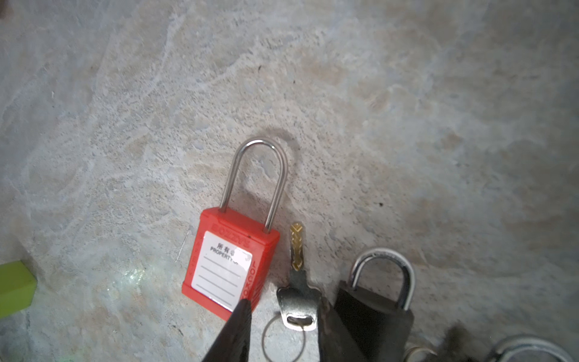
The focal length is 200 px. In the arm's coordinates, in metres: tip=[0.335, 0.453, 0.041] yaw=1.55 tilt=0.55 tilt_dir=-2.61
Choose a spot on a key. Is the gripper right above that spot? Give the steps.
Key: pixel (298, 298)
Spot straight below the gripper: (286, 293)
Error right in the picture ~ 0.006 m
Error up in the picture ~ -0.002 m
Picture right, in the arm's axes = (cos(yaw), sin(yaw)) = (cos(1.55), sin(1.55)) = (0.021, 1.000)
Picture up, in the arm's axes = (-sin(yaw), cos(yaw)) = (-1.000, 0.021)
Move = error right * picture right + error up * picture up = 0.006 * (0.021, 1.000) + (-0.002) * (-1.000, 0.021) = (0.002, 0.006) m
New position = tip + move = (0.335, 0.453) + (0.002, 0.006) = (0.337, 0.459) m
Distance to move = sqrt(0.002**2 + 0.006**2) = 0.006 m
Lined up (within 0.02 m)? 0.006 < 0.02, so yes
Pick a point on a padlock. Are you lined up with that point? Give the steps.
Padlock: pixel (234, 246)
Spot straight below the gripper: (286, 293)
Error right in the picture ~ -0.022 m
Error up in the picture ~ 0.027 m
Picture right, in the arm's axes = (cos(yaw), sin(yaw)) = (cos(1.55), sin(1.55)) = (0.021, 1.000)
Picture up, in the arm's axes = (-sin(yaw), cos(yaw)) = (-1.000, 0.021)
Move = error right * picture right + error up * picture up = -0.022 * (0.021, 1.000) + 0.027 * (-1.000, 0.021) = (-0.027, -0.021) m
New position = tip + move = (0.335, 0.453) + (-0.027, -0.021) = (0.308, 0.432) m
Distance to move = sqrt((-0.027)**2 + (-0.021)**2) = 0.034 m
Lined up (within 0.02 m)? 0.034 >= 0.02, so no
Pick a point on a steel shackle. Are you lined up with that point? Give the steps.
Steel shackle: pixel (513, 344)
Spot straight below the gripper: (286, 293)
Error right in the picture ~ 0.097 m
Error up in the picture ~ -0.008 m
Picture right, in the arm's axes = (cos(yaw), sin(yaw)) = (cos(1.55), sin(1.55)) = (0.021, 1.000)
Picture up, in the arm's axes = (-sin(yaw), cos(yaw)) = (-1.000, 0.021)
Move = error right * picture right + error up * picture up = 0.097 * (0.021, 1.000) + (-0.008) * (-1.000, 0.021) = (0.010, 0.097) m
New position = tip + move = (0.335, 0.453) + (0.010, 0.097) = (0.345, 0.550) m
Distance to move = sqrt(0.010**2 + 0.097**2) = 0.098 m
Lined up (within 0.02 m)? 0.098 >= 0.02, so no
